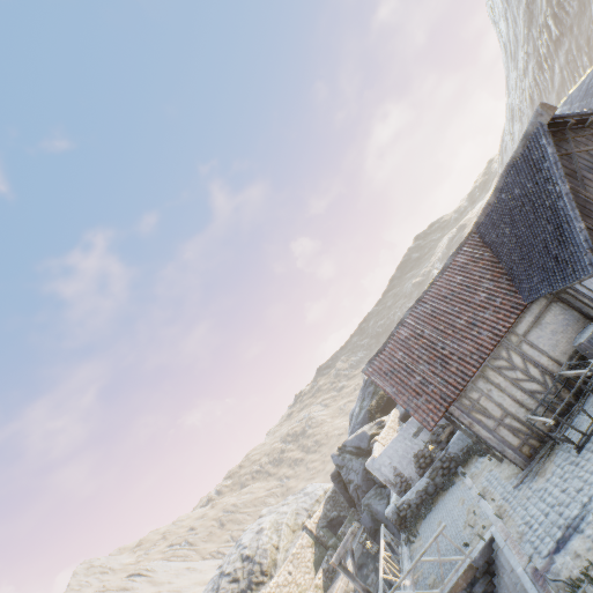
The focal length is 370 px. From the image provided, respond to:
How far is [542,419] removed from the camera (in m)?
9.97

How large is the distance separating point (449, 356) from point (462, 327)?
1232 mm

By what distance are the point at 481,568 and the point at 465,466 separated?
20.0ft

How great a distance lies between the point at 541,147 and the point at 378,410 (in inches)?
1101

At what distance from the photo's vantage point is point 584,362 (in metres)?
10.2

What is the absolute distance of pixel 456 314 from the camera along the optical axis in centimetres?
1378

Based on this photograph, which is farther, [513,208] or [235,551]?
[235,551]

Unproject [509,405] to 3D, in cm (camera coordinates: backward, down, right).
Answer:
(-1164, 354, 693)

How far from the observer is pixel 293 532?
3266 cm

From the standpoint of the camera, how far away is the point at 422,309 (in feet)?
50.0

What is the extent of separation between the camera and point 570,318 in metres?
11.7

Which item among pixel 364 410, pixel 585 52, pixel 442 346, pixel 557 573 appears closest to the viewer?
pixel 557 573

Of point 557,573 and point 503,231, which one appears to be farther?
point 503,231

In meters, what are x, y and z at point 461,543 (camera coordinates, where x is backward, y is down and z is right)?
(-11.83, 8.13, 5.45)

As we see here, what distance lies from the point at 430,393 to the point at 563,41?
99.3m

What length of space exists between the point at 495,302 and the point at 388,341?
452 centimetres

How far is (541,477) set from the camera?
10256mm

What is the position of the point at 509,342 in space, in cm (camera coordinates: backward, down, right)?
(-1196, 155, 712)

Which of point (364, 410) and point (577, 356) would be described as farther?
point (364, 410)

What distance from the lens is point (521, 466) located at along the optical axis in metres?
11.2

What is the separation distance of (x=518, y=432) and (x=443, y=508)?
605cm

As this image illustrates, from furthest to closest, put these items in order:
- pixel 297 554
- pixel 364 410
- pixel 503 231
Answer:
pixel 364 410
pixel 297 554
pixel 503 231

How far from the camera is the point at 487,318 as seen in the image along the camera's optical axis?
12.7 m
